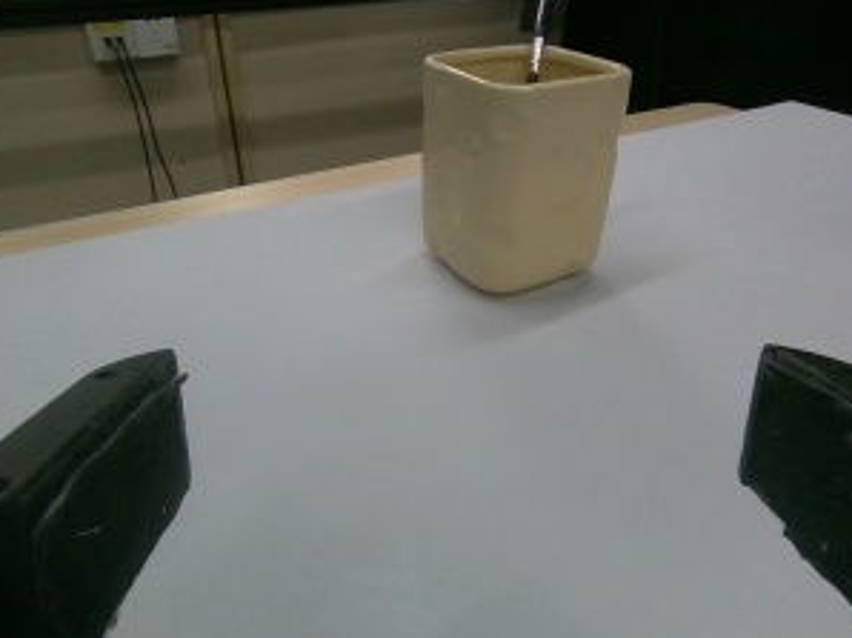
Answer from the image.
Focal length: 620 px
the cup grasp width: 9.5cm
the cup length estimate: 13.4cm
